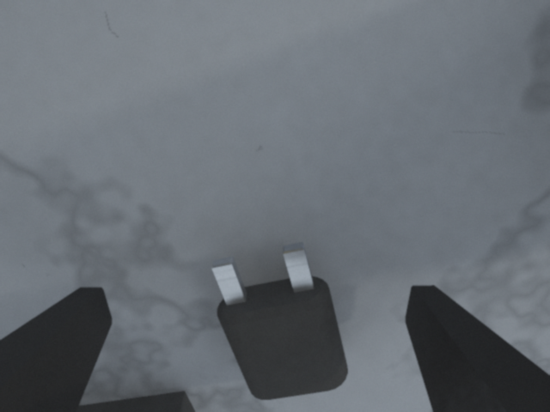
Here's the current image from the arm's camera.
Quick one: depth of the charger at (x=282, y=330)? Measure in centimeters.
11.1 cm
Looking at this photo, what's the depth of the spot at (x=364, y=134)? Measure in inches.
3.9 in
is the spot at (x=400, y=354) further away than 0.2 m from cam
No
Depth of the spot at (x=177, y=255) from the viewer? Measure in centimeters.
11.9 cm
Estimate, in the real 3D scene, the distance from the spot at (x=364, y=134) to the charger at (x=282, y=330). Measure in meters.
0.063 m
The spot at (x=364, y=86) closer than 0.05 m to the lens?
No
